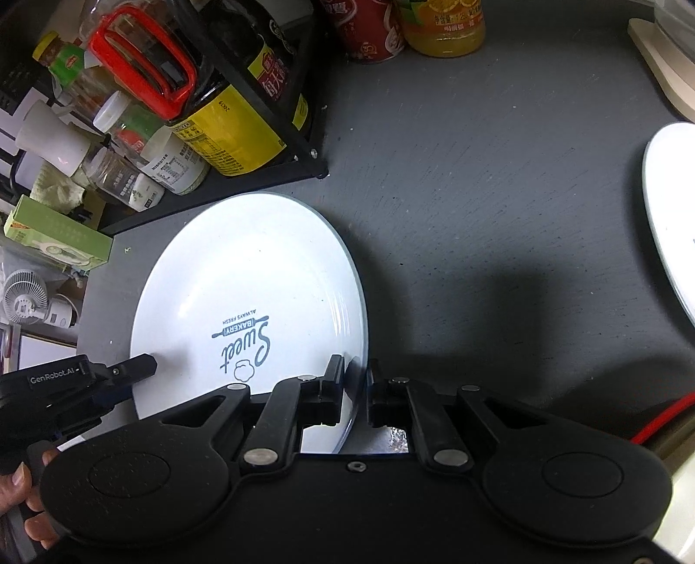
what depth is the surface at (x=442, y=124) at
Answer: Roughly 22.1 cm.
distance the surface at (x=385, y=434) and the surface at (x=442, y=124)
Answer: Roughly 22.5 cm.
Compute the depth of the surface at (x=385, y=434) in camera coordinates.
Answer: Roughly 17.7 cm.
